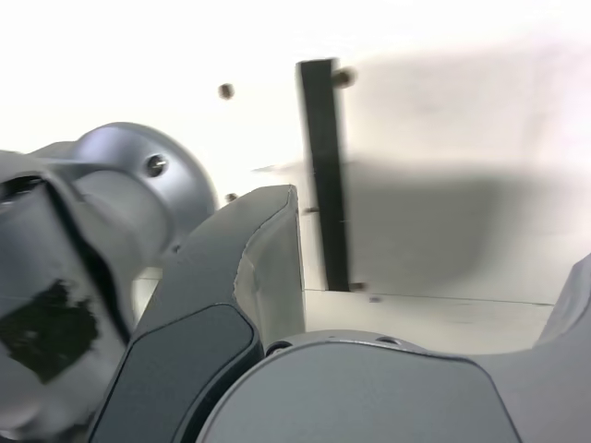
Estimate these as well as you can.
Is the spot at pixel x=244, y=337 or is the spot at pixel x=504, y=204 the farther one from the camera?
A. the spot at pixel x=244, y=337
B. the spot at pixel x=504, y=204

B.

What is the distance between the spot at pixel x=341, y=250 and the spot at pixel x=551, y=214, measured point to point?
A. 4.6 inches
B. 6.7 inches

A.

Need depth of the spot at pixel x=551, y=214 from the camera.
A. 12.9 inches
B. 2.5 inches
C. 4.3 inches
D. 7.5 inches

D.

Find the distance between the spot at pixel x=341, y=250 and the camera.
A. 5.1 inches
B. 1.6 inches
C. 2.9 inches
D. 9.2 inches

D.

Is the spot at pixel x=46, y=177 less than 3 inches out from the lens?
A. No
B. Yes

A.

